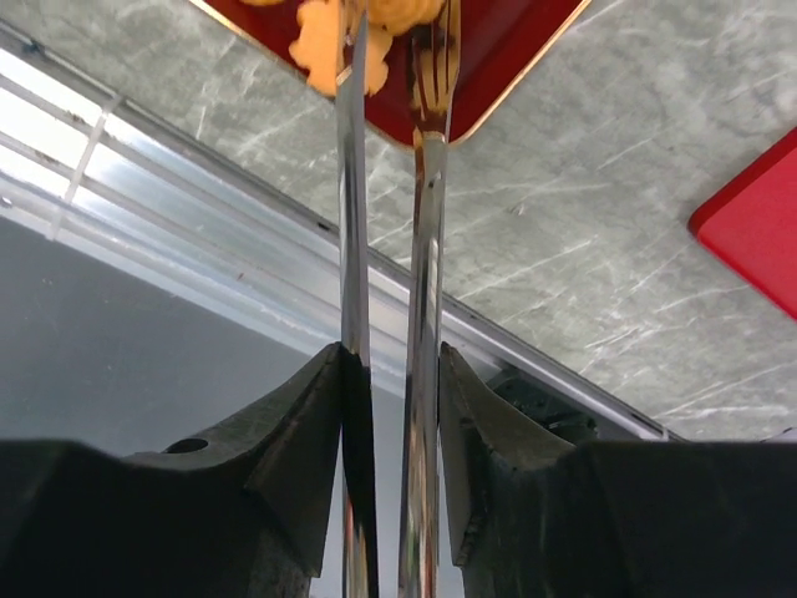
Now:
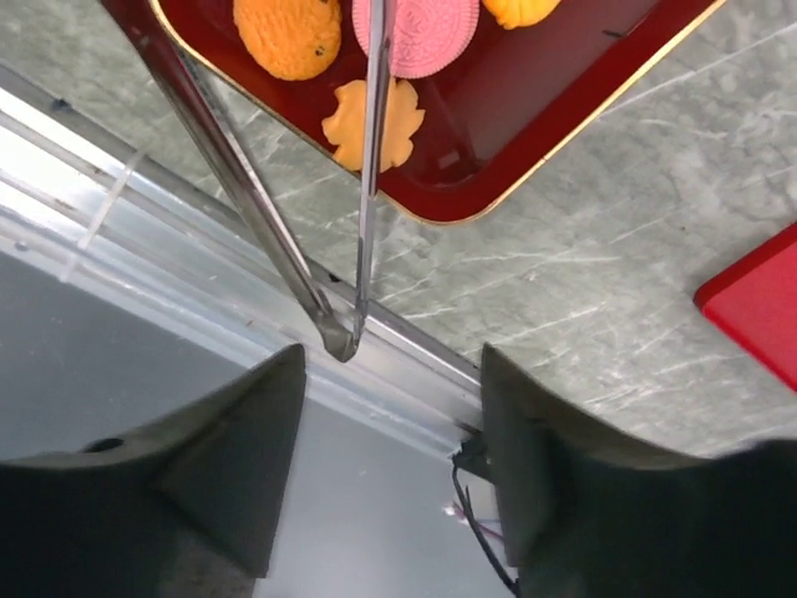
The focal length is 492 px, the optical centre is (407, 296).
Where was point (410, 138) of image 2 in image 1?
[384, 60]
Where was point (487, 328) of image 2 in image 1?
[480, 269]
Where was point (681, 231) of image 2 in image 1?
[670, 151]
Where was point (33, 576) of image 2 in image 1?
on the gripper
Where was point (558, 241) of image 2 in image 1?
[545, 169]
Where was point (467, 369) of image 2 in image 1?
[464, 316]
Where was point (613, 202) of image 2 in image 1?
[597, 123]
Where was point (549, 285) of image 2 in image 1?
[540, 219]
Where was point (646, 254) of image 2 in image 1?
[636, 179]
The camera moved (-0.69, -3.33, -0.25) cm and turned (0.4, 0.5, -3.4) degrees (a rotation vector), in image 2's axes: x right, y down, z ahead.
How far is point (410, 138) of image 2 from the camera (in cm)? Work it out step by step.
Match in image 1: (384, 60)
Lens distortion: small
Without the rotation = (384, 60) rotated by (-0.4, -0.5, 3.4) degrees = (394, 63)
Shift in y = 63 - 138 = -75 px
Pixels from centre = 63 - 296 = -233 px
Depth = (focal length * move down - pixels from centre * move ahead) / shift = (492 * (-3.33) - (-233) * (-0.25)) / (-75) = (-1638.36 - 58.25) / (-75) = -1696.61 / (-75) = 22.6 cm
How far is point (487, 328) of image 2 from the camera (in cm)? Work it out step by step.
Match in image 1: (480, 269)
Lens distortion: small
Without the rotation = (480, 269) rotated by (-0.4, -0.5, 3.4) degrees = (477, 277)
Shift in y = 277 - 328 = -51 px
Pixels from centre = 277 - 296 = -19 px
Depth = (focal length * move down - pixels from centre * move ahead) / shift = (492 * (-3.33) - (-19) * (-0.25)) / (-51) = (-1638.36 - 4.75) / (-51) = -1643.11 / (-51) = 32.2 cm
